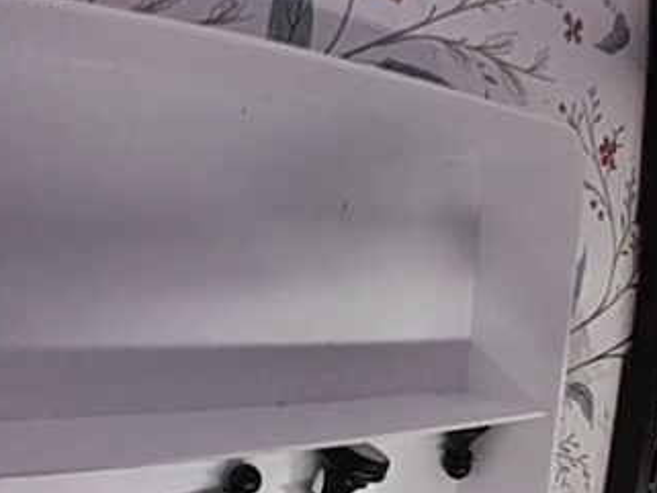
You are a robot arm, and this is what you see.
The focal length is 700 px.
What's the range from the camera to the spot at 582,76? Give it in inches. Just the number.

9.4

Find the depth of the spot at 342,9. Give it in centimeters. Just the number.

18.2

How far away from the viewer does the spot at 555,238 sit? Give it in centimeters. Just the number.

18.7

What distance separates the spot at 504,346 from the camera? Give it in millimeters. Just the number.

199

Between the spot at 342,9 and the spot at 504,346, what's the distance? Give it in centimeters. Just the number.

10.7

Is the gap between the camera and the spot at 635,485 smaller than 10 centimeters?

No.

